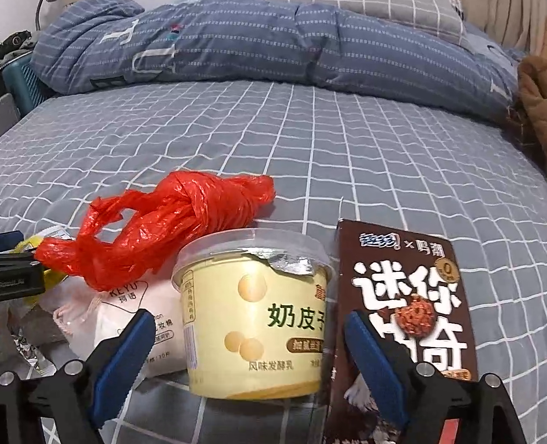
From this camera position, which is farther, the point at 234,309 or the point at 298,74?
the point at 298,74

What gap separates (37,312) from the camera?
0.12 m

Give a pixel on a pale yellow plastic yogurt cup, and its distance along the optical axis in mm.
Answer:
(253, 316), 99 mm

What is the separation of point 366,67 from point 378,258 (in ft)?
1.81

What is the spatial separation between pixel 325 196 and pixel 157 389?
0.736 ft

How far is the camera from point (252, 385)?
8.9 centimetres

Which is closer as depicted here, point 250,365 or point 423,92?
point 250,365

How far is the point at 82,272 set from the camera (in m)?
0.11

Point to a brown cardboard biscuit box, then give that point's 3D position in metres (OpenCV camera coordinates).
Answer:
(416, 308), at (0.080, 0.046, 0.128)

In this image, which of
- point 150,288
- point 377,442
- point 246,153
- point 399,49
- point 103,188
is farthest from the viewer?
point 399,49

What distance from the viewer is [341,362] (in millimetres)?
108

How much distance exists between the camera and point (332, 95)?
56.1 centimetres

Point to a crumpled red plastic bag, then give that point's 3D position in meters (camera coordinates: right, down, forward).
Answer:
(168, 232), at (-0.057, 0.005, 0.139)

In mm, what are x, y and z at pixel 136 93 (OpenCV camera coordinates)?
(-356, -354, 591)

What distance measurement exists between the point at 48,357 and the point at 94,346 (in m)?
0.08

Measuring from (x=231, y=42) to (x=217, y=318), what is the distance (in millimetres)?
624

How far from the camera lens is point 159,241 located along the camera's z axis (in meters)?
0.14

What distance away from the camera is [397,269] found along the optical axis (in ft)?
0.48

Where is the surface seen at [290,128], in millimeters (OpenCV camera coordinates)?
(29, -148, 404)

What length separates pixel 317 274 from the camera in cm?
11.8
